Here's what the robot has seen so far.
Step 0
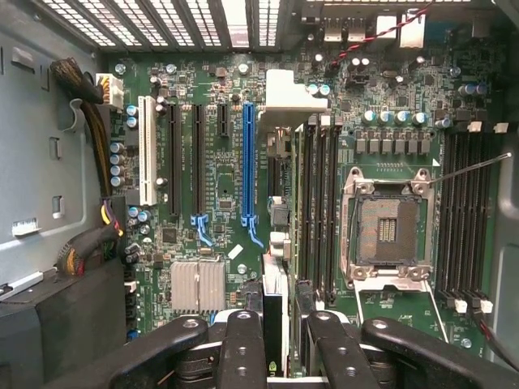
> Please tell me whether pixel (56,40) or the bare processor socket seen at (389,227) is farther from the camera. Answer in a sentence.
Comparing the bare processor socket seen at (389,227) and pixel (56,40), the more distant object is the bare processor socket seen at (389,227).
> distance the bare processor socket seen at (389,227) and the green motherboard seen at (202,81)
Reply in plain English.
Straight-line distance, the bare processor socket seen at (389,227) to the green motherboard seen at (202,81): 19.6 cm.
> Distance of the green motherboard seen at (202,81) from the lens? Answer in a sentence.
The green motherboard seen at (202,81) has a depth from the camera of 25.9 cm.
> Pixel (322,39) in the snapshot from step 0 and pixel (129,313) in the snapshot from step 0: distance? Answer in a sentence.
A string stretched from pixel (322,39) in the snapshot from step 0 to pixel (129,313) in the snapshot from step 0 would measure 27.7 cm.
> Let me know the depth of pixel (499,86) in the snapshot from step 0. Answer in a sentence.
Along the camera's viewing axis, pixel (499,86) in the snapshot from step 0 is 25.6 cm out.
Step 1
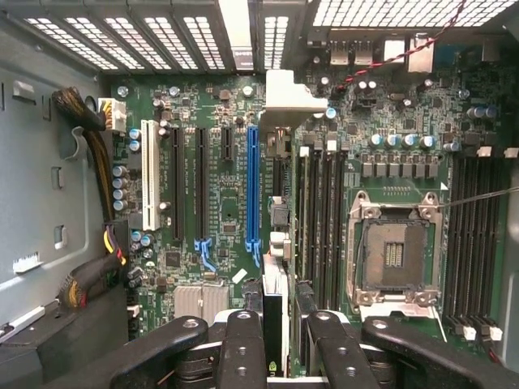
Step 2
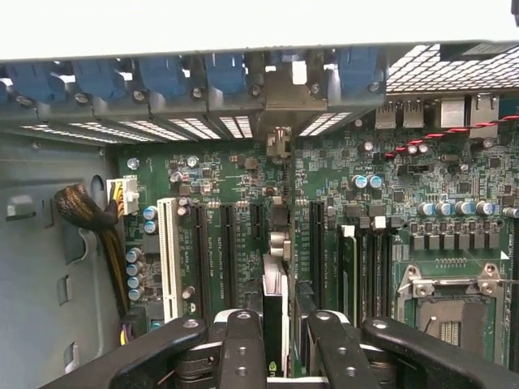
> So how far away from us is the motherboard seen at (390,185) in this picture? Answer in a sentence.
Along the camera's viewing axis, the motherboard seen at (390,185) is 22.1 cm out.
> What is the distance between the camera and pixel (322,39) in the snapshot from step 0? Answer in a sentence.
The estimated depth of pixel (322,39) in the snapshot from step 0 from the camera is 24.9 cm.
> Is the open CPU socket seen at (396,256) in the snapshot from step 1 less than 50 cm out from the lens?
Yes.
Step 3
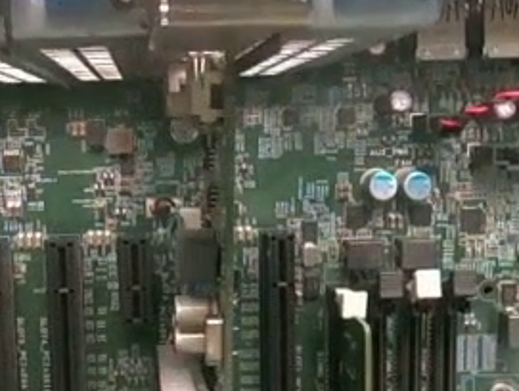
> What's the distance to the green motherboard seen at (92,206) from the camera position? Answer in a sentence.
The depth of the green motherboard seen at (92,206) is 21.5 cm.
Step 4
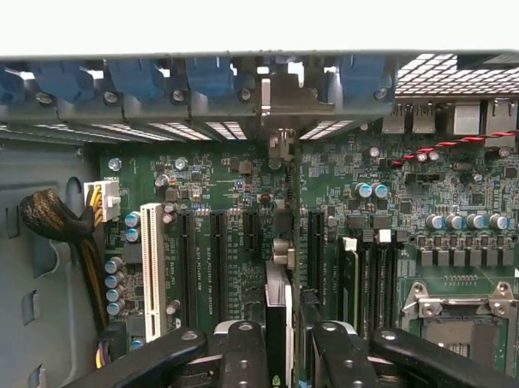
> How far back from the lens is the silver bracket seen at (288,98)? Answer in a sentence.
The distance between the lens and the silver bracket seen at (288,98) is 10.3 cm.
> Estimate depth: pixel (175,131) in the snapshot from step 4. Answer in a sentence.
Pixel (175,131) in the snapshot from step 4 sits 15.1 cm from the camera.
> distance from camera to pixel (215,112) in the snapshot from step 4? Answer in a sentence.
The camera depth at pixel (215,112) in the snapshot from step 4 is 10.3 cm.
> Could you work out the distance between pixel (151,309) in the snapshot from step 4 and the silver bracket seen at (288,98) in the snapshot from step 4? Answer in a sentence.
Between pixel (151,309) in the snapshot from step 4 and the silver bracket seen at (288,98) in the snapshot from step 4, the distance is 16.3 cm.
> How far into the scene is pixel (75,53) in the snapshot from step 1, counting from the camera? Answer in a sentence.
The z-distance from the camera to pixel (75,53) in the snapshot from step 1 is 20.7 cm.
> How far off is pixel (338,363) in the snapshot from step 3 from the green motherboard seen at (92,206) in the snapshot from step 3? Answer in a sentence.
Taking depth into account, the green motherboard seen at (92,206) in the snapshot from step 3 and pixel (338,363) in the snapshot from step 3 are 8.3 cm apart.
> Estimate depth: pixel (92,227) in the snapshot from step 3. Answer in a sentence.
Along the camera's viewing axis, pixel (92,227) in the snapshot from step 3 is 21.5 cm out.
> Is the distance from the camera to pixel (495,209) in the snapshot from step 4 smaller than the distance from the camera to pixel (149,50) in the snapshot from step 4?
No.
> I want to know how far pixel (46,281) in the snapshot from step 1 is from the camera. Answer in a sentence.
Pixel (46,281) in the snapshot from step 1 appears at a camera distance of 19.4 cm.
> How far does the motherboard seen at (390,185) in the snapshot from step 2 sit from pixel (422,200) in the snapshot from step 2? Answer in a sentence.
The real-world distance between pixel (422,200) in the snapshot from step 2 and the motherboard seen at (390,185) in the snapshot from step 2 is approximately 2.5 cm.
